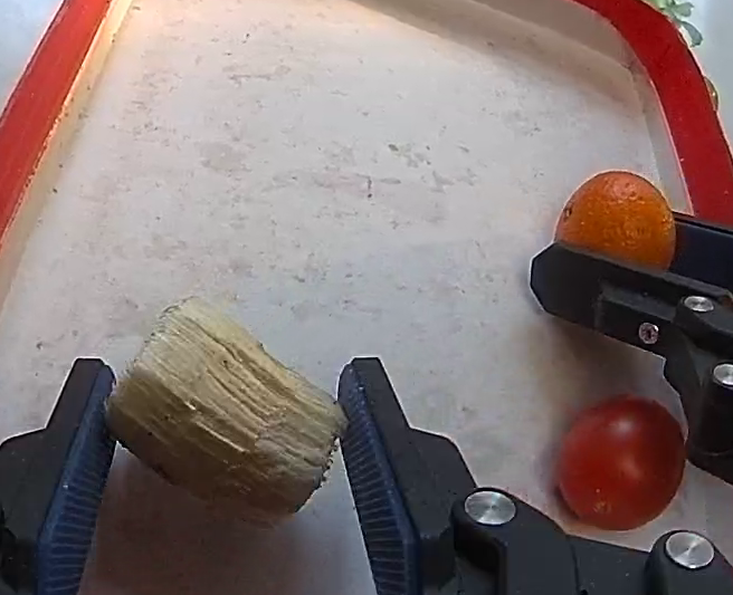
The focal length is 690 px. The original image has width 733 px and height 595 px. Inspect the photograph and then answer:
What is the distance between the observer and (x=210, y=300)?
0.486 ft

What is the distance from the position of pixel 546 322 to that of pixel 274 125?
0.297 ft

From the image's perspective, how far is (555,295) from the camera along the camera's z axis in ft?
0.554

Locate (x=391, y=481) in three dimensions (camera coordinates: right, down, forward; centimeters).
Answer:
(0.4, 2.6, 9.4)

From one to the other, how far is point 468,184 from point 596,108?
8.0 cm

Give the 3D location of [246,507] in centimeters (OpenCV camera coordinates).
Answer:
(-1.9, 3.5, 11.0)

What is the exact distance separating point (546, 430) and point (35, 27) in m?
0.173

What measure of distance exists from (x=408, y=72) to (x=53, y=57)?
113mm

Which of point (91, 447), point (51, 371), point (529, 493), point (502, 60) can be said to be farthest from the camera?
point (502, 60)

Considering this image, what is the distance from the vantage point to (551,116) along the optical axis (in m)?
0.224

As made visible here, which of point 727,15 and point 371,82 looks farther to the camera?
point 727,15

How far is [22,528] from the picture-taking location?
0.074 m

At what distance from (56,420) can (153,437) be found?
0.016 metres

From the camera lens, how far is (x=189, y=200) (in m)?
0.157

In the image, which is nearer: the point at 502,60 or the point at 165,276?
the point at 165,276

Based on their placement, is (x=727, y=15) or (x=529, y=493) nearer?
(x=529, y=493)

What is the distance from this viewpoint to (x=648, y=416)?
0.150 meters

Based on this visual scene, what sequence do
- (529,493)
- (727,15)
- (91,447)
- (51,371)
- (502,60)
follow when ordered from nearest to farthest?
(91,447) → (51,371) → (529,493) → (502,60) → (727,15)

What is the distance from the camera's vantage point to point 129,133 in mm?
159

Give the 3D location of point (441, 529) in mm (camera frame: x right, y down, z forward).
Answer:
(10, 29, 84)

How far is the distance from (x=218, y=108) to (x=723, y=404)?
0.456ft

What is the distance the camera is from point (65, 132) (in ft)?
0.499

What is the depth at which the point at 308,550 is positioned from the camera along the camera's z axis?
13.3cm
